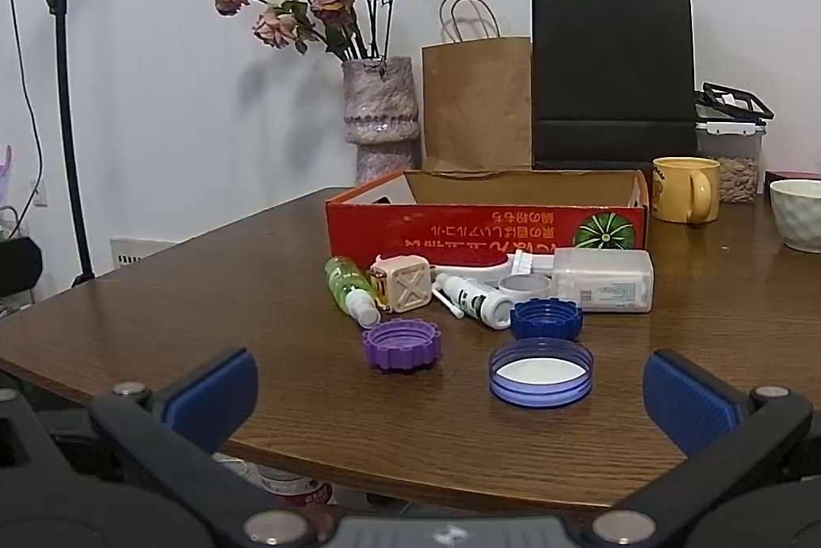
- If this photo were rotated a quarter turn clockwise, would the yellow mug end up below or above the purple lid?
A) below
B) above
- A
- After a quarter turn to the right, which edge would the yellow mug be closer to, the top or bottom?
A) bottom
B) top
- A
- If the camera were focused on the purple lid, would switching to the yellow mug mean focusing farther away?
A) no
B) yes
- B
